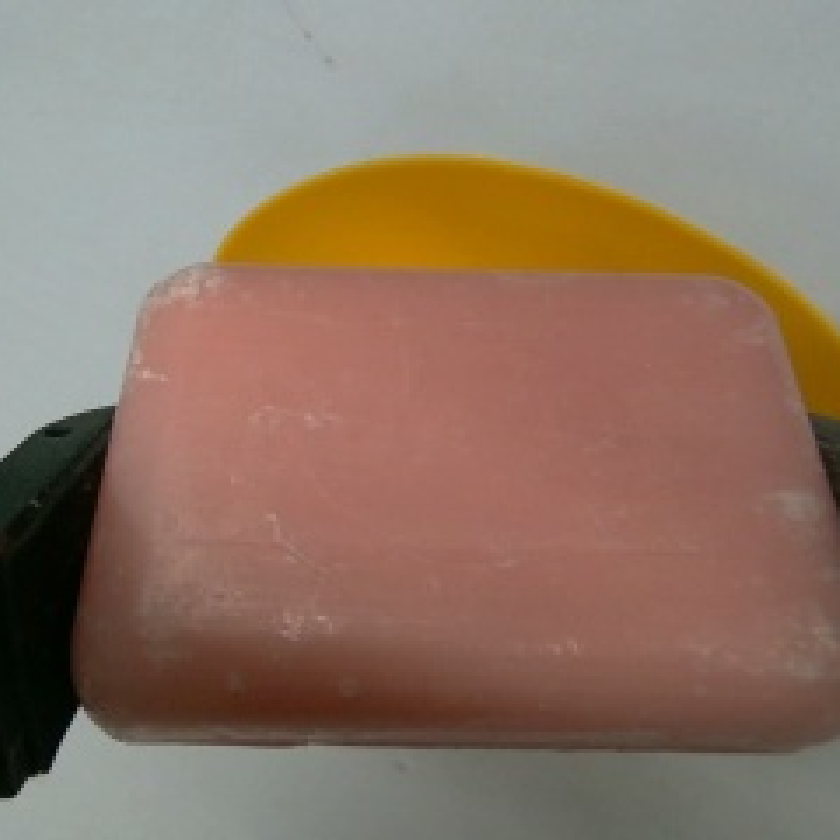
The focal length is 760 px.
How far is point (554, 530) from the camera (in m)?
0.071
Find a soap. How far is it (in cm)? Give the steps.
Location: (470, 533)
Endpoints: (474, 743), (481, 274)
Size in pixels = sqrt((481 - 474)^2 + (743 - 274)^2) = 469 px
Actual size: about 4.8 cm
Depth = focal length * actual size / size in pixels = 760 * 4.8 / 469 = 7.8 cm
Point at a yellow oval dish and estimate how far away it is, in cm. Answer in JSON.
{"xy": [418, 211], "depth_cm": 15.2}
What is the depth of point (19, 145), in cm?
26.0
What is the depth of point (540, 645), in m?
0.066
